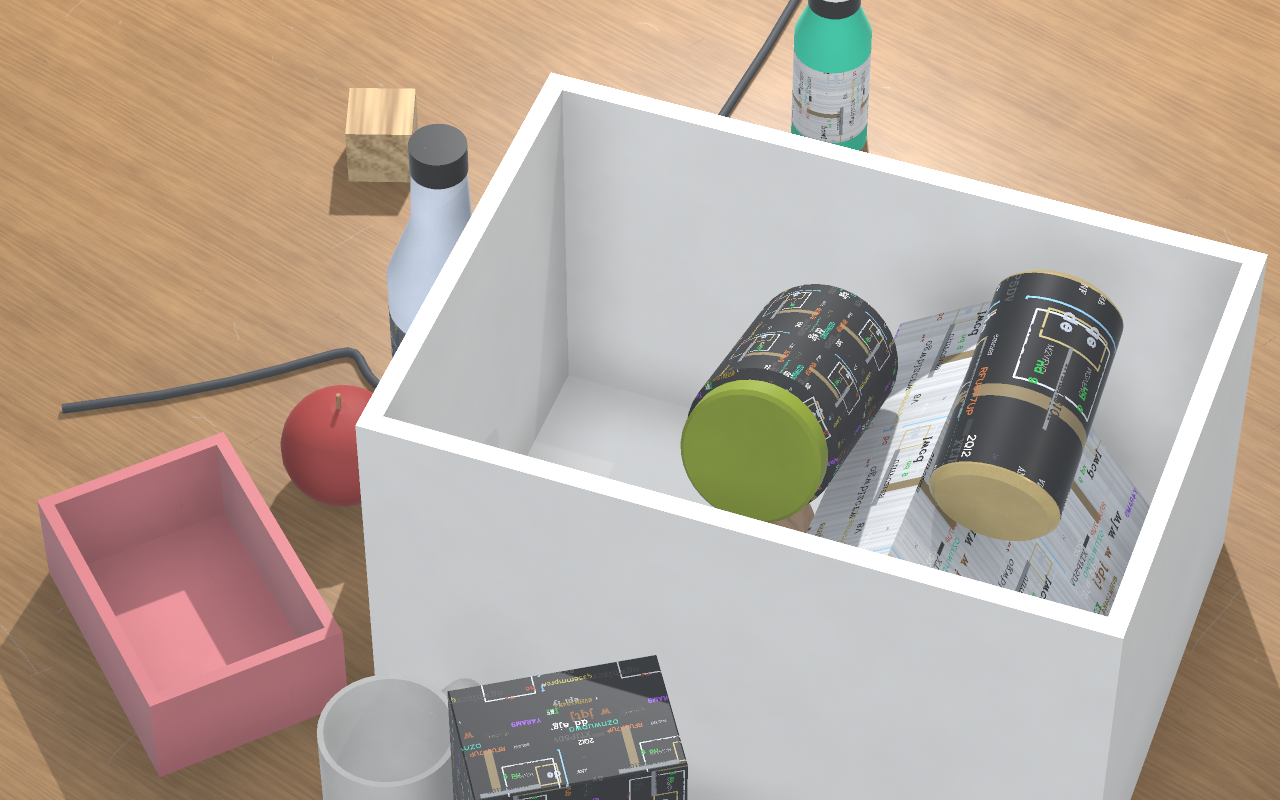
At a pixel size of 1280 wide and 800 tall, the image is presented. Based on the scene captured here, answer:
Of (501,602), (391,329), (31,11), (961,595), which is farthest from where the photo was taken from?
(31,11)

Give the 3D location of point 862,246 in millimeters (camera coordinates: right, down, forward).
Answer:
(114, -79, 2202)

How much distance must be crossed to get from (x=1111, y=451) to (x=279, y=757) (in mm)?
463

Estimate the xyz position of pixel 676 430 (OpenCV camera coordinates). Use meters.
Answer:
(0.020, 0.017, 2.331)

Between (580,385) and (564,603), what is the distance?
289 millimetres

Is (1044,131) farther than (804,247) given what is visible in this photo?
Yes

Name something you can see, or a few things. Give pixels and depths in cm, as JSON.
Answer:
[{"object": "cube", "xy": [380, 133], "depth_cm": 243.7}, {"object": "jar", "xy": [789, 403], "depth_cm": 202.9}]

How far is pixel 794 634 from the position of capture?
203.8 centimetres

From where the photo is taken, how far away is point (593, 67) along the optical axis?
2528 millimetres

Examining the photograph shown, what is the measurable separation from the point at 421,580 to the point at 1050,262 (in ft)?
1.168

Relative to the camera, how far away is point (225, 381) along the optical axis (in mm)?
2353

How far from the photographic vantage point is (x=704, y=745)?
6.979 feet

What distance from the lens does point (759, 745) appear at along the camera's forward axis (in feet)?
6.925

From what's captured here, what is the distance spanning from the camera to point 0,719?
2.203m

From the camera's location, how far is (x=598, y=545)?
80.41 inches

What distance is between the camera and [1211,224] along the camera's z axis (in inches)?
96.04

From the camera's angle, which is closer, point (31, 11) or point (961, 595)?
point (961, 595)

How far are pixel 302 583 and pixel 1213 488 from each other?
18.32 inches
